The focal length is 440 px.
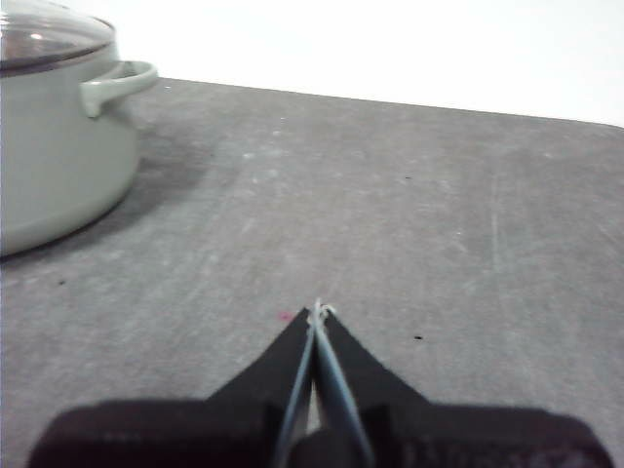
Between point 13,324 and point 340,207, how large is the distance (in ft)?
0.884

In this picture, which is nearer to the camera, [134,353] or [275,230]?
[134,353]

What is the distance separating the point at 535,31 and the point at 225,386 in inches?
27.76

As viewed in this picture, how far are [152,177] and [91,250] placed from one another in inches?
4.87

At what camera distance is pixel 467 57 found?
657 mm

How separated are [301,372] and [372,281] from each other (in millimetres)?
241

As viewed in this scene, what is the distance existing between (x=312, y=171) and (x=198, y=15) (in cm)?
36.9

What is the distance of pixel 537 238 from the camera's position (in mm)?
396

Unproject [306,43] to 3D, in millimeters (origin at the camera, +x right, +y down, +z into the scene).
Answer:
(-20, -290, 675)

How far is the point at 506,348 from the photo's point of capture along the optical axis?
0.933 ft

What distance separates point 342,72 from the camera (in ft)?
2.268

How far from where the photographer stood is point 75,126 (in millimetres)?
304

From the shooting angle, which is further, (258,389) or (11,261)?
(11,261)

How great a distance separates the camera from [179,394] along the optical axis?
240 mm

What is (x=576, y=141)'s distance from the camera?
615 mm

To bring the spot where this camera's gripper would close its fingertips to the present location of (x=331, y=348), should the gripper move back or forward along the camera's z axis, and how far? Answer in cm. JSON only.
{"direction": "back", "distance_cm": 3.4}

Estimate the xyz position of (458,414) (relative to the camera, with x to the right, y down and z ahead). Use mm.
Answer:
(18, 24, 57)

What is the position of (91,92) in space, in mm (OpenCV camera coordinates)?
(-156, -96, 302)

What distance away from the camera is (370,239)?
0.377 meters

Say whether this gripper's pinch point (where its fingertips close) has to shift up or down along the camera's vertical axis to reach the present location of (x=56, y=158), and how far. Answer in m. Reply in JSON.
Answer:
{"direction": "up", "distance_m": 0.076}

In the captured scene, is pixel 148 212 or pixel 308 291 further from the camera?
pixel 148 212

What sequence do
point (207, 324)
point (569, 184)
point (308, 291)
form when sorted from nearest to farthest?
1. point (207, 324)
2. point (308, 291)
3. point (569, 184)

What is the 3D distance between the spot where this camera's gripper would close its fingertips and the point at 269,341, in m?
0.151

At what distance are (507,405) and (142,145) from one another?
44.8cm

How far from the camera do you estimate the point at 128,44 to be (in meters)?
0.710

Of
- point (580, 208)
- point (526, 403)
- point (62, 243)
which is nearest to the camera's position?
point (526, 403)

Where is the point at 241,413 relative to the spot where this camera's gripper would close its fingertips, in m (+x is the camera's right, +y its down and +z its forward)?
(-0.010, -0.003, -0.078)
